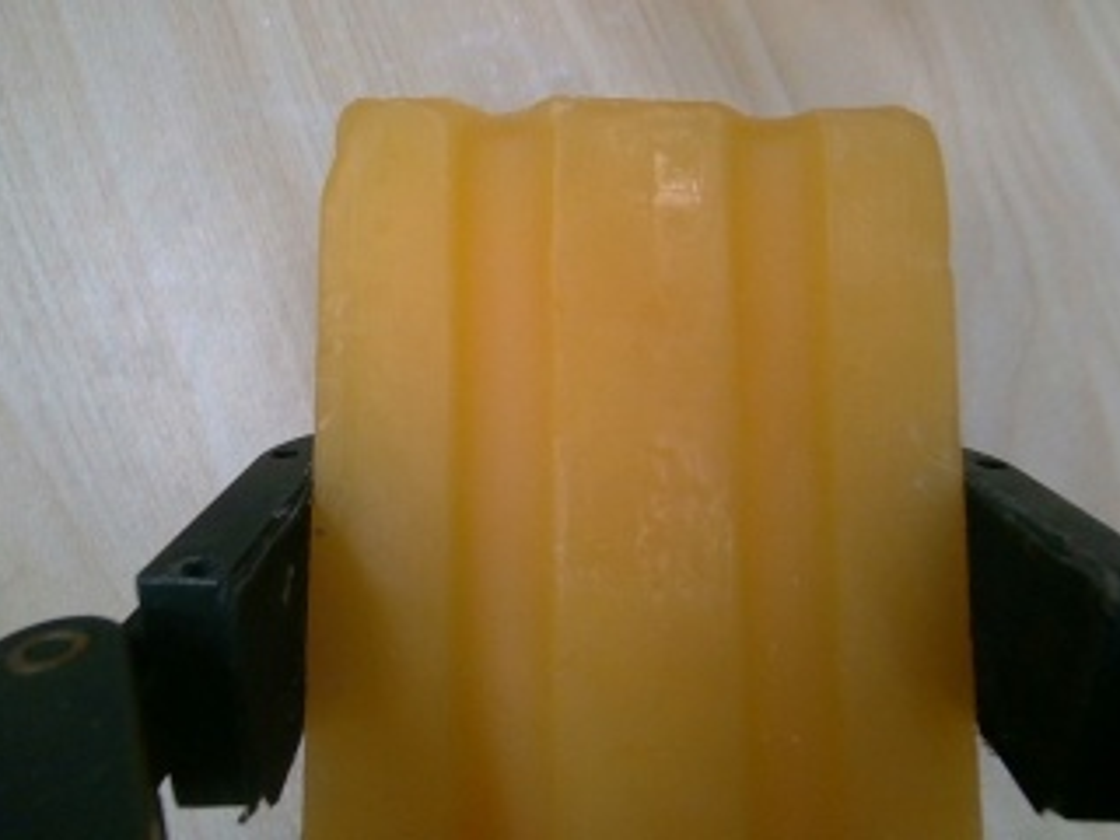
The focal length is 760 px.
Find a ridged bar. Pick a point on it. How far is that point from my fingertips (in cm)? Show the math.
Where the fingertips would meet: pixel (608, 463), depth ≈ 11.2 cm
Ridged bar: pixel (631, 491), depth ≈ 7.4 cm
Forward = object depth - fingertip depth = 7.4 - 11.2 = -3.8 cm
Right of the fingertips ≈ -0.1 cm
Down from the fingertips ≈ 0.0 cm
Straight-line distance = √(forward² + right² + down²) = √((-3.8)² + (-0.1)² + 0.0²) = 3.8 cm
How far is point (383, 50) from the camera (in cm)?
14.5
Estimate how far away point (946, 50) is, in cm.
14.8
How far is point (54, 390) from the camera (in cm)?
13.4
